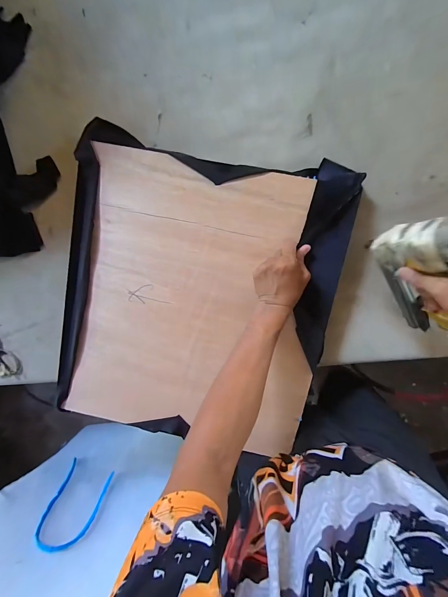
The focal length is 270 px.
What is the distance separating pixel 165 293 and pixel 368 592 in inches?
18.62

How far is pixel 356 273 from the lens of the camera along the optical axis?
0.537 m

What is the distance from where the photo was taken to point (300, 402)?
1.780ft

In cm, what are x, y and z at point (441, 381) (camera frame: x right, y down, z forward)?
(101.3, 38.6, 126.1)

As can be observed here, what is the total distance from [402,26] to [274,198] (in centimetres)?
36.0

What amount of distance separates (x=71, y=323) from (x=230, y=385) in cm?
38.2

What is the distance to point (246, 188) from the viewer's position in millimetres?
491

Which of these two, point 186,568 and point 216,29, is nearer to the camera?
point 186,568

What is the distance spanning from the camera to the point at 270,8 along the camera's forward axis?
1.644 feet

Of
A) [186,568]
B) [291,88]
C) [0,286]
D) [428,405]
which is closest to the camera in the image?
[186,568]

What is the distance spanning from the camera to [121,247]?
53.7cm

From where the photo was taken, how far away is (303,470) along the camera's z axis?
0.374m

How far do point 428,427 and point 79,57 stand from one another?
72.39 inches

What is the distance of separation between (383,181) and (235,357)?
43.3cm

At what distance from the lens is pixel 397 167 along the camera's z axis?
506mm

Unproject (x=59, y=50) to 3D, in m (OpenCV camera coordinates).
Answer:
(-0.336, -0.506, 0.554)

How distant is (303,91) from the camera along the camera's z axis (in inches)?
19.85

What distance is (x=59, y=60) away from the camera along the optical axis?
557 mm

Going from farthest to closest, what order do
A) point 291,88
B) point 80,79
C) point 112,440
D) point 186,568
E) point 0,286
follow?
point 112,440, point 0,286, point 80,79, point 291,88, point 186,568

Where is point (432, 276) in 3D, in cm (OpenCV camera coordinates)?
(27.3, -2.9, 35.6)

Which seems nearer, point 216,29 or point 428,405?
point 216,29

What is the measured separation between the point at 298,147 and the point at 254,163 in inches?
3.57

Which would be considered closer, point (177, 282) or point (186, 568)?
point (186, 568)
